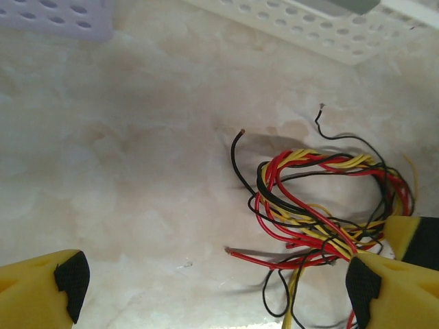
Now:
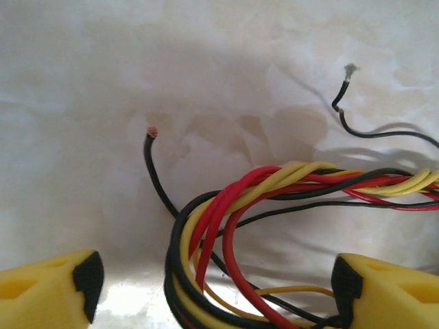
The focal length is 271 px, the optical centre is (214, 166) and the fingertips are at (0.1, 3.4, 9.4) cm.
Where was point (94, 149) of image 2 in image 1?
[200, 147]
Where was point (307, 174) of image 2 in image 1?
[305, 154]
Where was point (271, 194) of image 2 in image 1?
[290, 163]
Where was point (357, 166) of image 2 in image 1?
[326, 153]
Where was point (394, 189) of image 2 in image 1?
[345, 164]
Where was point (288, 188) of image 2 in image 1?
[297, 161]
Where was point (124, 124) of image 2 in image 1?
[213, 134]
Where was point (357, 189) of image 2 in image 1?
[326, 164]
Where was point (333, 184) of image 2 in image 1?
[315, 160]
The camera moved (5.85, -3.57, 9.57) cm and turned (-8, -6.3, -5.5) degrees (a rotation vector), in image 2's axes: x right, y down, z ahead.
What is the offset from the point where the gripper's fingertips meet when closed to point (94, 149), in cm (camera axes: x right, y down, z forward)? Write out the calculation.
In image 1: (200, 147)
Lens distortion: small
With the camera's turn undone = (200, 147) rotated by (8, 6.3, 5.5) degrees = (234, 108)
Parallax in x = 234 - 94 = 140 px
Pixels from centre = 234 - 214 = 20 px
Depth = (focal length × move right - pixels from centre × move ahead) / parallax = (271 × 5.85 - 20 × 9.57) / 140 = (1585.35 - 191.4) / 140 = 1393.95 / 140 = 10.0 cm
Right of the camera = (x - centre x) × depth / focal length = (94 - 214) × 10.0 / 271 = -4.4 cm
Down from the camera = (y - centre y) × depth / focal length = (149 - 166) × 10.0 / 271 = -0.6 cm
From the fingertips = (right, down, depth) - fingertips = (-4.4, -0.6, 10.0) - (0.1, 3.4, 9.4) = (-4.5, -4.0, 0.6) cm
Between the fingers? no
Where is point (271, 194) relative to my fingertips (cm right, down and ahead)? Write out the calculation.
In image 1: (290, 163)
Lens distortion: small
With the camera's turn undone = (290, 163) rotated by (8, 6.3, 5.5) degrees = (326, 133)
Parallax in y = 133 - 194 = -61 px
Pixels from centre = 133 - 166 = -33 px
Depth = (focal length × move down - pixels from centre × move ahead) / parallax = (271 × (-3.57) - (-33) × 9.57) / (-61) = (-967.47 - (-315.81)) / (-61) = -651.66 / (-61) = 10.7 cm
Right of the camera = (x - centre x) × depth / focal length = (271 - 214) × 10.7 / 271 = 2.3 cm
Down from the camera = (y - centre y) × depth / focal length = (194 - 166) × 10.7 / 271 = 1.1 cm
From the fingertips = (right, down, depth) - fingertips = (2.3, 1.1, 10.7) - (0.1, 3.4, 9.4) = (2.2, -2.3, 1.3) cm
Between the fingers? no
